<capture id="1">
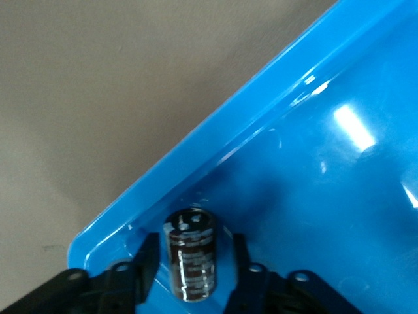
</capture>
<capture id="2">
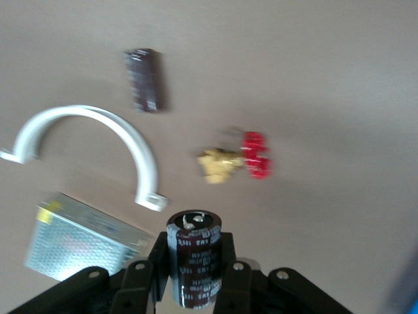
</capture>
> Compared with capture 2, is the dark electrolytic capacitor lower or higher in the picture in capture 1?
lower
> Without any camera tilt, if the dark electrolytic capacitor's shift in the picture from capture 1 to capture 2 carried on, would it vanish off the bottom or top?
top
